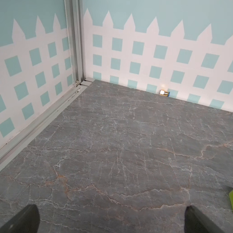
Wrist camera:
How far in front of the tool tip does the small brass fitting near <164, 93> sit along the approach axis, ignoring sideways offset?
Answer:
14.6 in.
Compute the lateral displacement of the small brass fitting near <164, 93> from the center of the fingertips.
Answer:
Right: 6.2 in.
